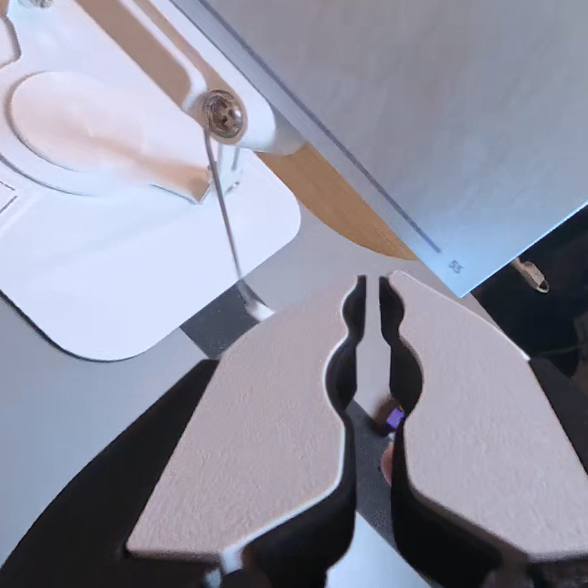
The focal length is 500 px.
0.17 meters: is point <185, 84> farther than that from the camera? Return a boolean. false
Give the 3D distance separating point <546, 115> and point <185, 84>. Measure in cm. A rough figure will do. 9 centimeters
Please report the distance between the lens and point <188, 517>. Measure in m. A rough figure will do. 0.07 meters
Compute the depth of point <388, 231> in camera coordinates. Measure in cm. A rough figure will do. 14 centimeters
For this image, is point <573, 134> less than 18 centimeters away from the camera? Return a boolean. true
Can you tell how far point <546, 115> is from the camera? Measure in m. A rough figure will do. 0.11 meters
